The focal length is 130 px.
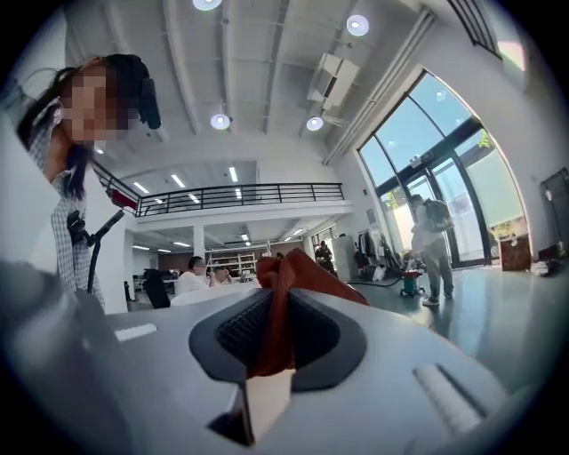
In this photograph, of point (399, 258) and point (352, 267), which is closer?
point (399, 258)

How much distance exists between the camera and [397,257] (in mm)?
2994

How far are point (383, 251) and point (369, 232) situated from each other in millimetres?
660

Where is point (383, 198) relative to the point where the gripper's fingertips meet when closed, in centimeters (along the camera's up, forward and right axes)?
(81.4, 332.7, 307.5)

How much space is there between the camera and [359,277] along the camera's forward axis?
3.781m

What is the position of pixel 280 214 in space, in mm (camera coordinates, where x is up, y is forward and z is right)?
(282, 4051, -32)

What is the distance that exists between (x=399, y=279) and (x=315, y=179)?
4.137m

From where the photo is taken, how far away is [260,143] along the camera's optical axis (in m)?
4.964

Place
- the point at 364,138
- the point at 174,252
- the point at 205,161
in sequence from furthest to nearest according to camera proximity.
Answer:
the point at 174,252
the point at 205,161
the point at 364,138

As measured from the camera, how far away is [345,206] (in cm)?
435.3

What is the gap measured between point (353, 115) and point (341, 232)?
4204 mm

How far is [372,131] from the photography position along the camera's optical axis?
3.257 meters

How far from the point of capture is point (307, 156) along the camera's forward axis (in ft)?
16.753

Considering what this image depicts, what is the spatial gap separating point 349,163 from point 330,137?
160.0 cm

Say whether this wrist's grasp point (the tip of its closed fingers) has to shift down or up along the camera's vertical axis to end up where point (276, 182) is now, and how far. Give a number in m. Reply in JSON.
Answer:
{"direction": "up", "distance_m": 1.534}

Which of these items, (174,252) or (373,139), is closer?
(373,139)

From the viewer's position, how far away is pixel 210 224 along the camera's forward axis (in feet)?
11.826

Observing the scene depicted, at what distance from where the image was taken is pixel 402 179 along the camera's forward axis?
8.885ft

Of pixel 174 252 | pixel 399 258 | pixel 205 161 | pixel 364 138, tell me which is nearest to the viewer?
pixel 399 258

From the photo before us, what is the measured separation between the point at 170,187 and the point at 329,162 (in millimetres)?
7941

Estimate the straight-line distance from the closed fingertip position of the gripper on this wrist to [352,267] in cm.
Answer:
491.3

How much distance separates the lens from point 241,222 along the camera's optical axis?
3903 millimetres

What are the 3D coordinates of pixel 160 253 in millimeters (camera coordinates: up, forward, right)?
(-1663, 5882, -6728)

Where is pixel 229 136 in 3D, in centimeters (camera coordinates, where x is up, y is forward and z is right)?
(361.6, 477.3, -213.1)

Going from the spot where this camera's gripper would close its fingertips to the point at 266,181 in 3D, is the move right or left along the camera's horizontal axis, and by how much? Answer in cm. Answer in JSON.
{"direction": "left", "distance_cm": 54.8}

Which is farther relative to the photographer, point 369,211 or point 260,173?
point 260,173

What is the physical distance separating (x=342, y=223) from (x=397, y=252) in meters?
2.307
